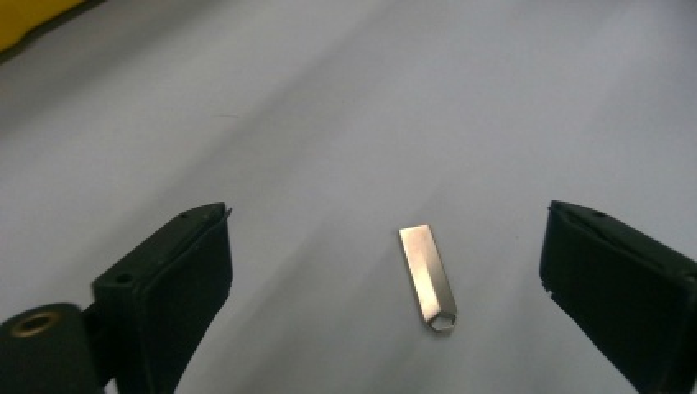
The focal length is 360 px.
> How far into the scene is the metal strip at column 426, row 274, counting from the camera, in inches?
Looks like 5.1in.
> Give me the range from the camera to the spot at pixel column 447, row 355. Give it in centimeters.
Maybe 11.8cm.
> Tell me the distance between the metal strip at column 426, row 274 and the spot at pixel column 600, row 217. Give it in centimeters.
Looks like 6.2cm.
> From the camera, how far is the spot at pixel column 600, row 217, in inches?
Estimated at 3.1in.
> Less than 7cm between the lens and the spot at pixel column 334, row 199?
No.
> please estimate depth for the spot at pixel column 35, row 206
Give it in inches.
The spot at pixel column 35, row 206 sits about 5.5in away.
